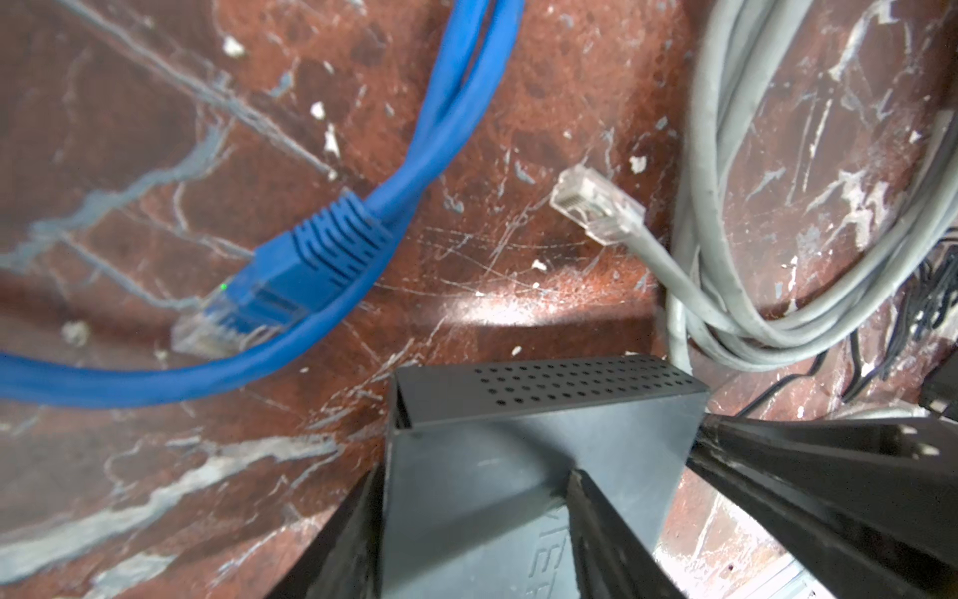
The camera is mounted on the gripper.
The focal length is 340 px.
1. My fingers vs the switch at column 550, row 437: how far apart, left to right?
Right by 1.9 centimetres.
